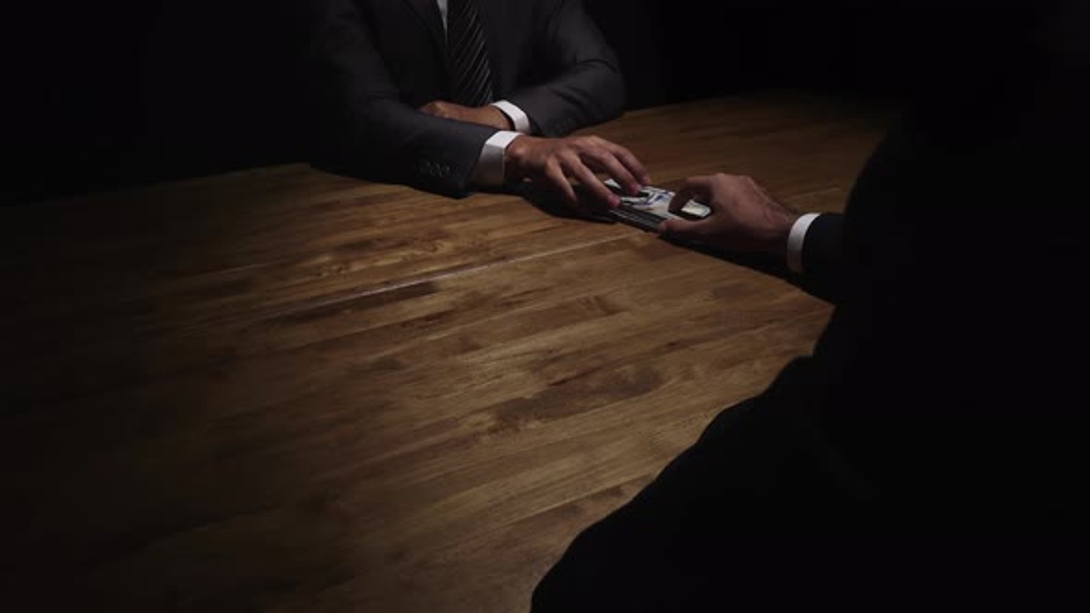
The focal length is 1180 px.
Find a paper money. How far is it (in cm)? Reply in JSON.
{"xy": [653, 207], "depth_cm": 149.9}
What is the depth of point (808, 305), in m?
1.290
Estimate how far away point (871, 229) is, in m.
0.764
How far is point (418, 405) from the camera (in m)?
1.143
